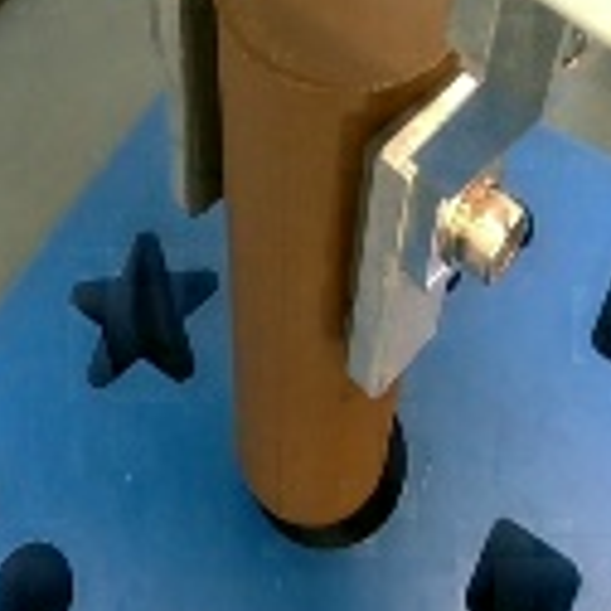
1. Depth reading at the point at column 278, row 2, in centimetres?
13.4 centimetres
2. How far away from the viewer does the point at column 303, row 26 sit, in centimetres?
13.2 centimetres
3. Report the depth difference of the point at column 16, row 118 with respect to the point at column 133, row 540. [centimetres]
14.9 centimetres
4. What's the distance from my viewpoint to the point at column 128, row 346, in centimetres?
25.1 centimetres
